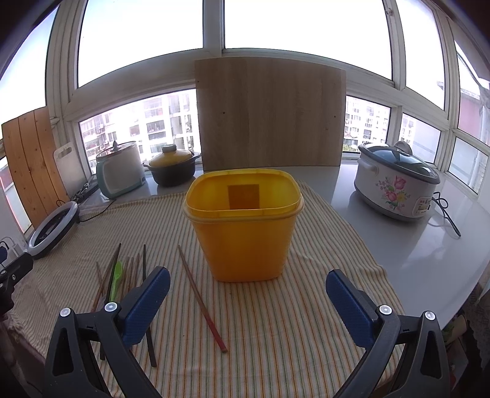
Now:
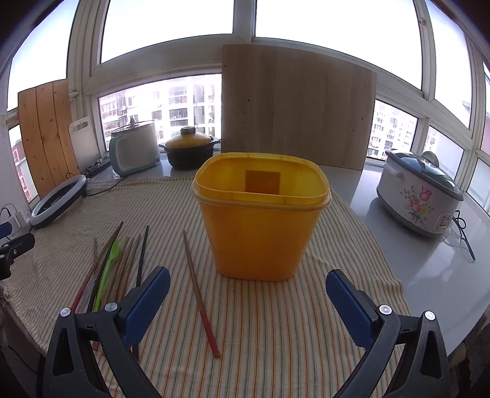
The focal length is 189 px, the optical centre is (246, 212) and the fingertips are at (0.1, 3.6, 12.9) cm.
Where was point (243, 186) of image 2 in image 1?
[227, 200]
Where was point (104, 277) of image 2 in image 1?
[112, 297]
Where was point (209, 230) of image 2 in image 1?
[202, 244]
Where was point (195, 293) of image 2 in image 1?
[197, 300]
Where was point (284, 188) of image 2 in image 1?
[263, 198]
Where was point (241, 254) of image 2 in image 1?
[232, 260]
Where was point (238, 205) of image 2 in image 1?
[224, 221]
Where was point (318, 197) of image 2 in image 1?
[292, 205]
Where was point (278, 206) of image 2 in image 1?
[258, 217]
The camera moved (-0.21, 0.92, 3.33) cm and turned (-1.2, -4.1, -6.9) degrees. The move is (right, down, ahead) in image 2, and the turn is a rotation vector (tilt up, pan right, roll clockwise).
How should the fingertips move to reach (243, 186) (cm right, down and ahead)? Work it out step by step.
Match in image 1: (227, 200)
Lens distortion: small
With the camera's turn undone = (227, 200) rotated by (1.2, 4.1, 6.9) degrees = (242, 195)
Shift in y = 195 - 186 = 9 px, too small to triangulate
Estimated depth ≈ 27.4 cm
Right of the camera = (x - centre x) · depth / focal length = (243 - 246) · 27.4 / 189 = -0.4 cm
Down from the camera = (y - centre y) · depth / focal length = (186 - 212) · 27.4 / 189 = -3.8 cm
From the fingertips = (right, down, depth) - fingertips = (-0.4, -3.8, 27.4) - (0.1, 3.6, 12.9) = (-0.5, -7.4, 14.5) cm
Between the fingers? no
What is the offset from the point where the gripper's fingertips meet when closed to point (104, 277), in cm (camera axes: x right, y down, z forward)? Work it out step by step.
Match in image 1: (112, 297)
Lens distortion: too large to triangulate
Estimated depth ≈ 21.4 cm
Right of the camera ≈ -21.6 cm
Down from the camera ≈ 10.0 cm
From the fingertips = (right, down, depth) - fingertips = (-21.6, 10.0, 21.4) - (0.1, 3.6, 12.9) = (-21.7, 6.4, 8.5) cm
Between the fingers? no
